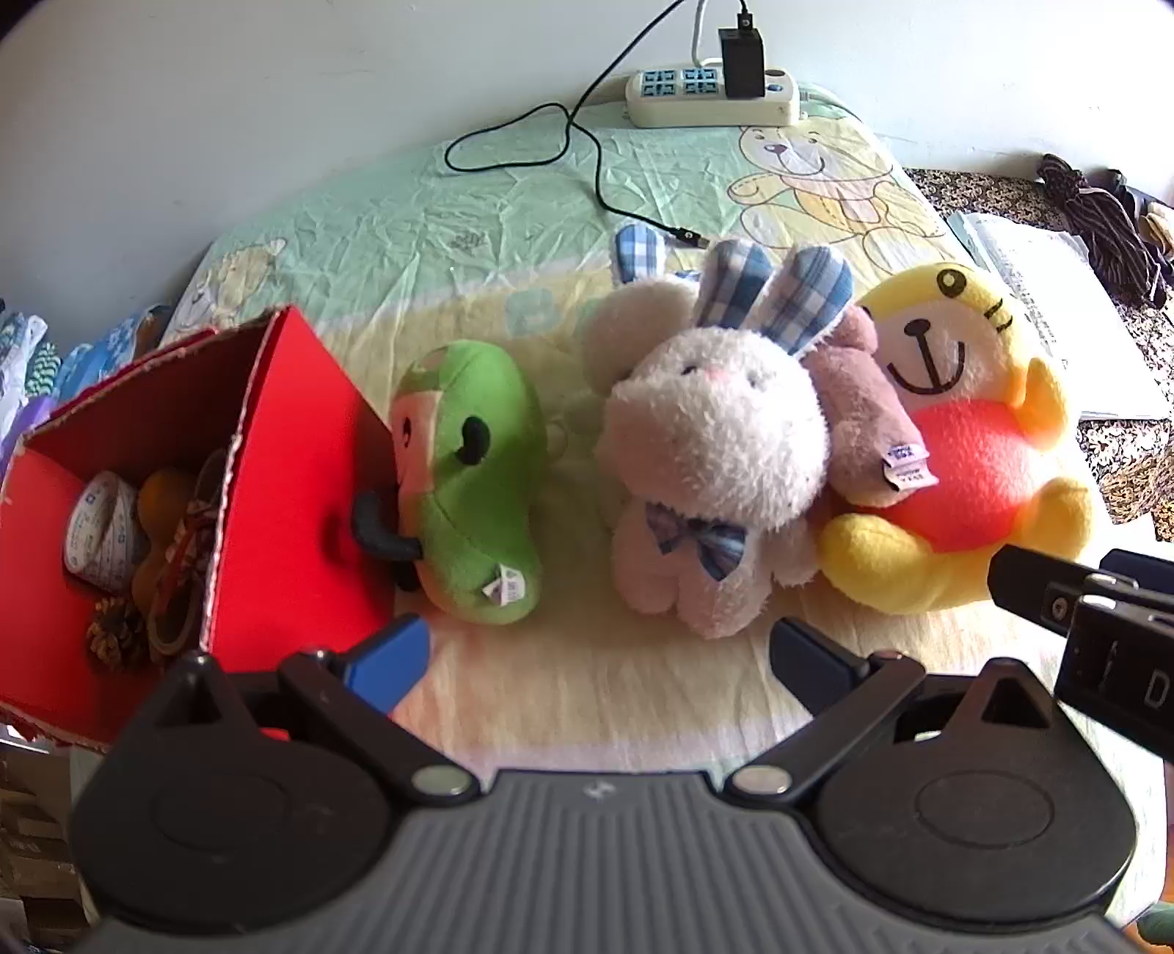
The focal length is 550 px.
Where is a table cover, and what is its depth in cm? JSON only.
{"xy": [412, 219], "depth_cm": 42.5}
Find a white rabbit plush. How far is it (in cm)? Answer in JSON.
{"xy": [712, 456], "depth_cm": 16.6}
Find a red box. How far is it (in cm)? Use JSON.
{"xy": [293, 470], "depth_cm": 17.6}
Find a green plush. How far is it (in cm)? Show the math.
Pixel: (469, 478)
Endpoints: (443, 609), (456, 341)
Span in the image = sqrt((456 - 443)^2 + (609 - 341)^2) = 268 px
True span ≈ 11.3 cm
Distance = focal length * true span / span in the image = 550 * 11.3 / 268 = 23.2 cm
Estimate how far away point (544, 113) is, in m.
0.473
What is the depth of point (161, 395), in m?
0.201
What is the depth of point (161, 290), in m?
0.508
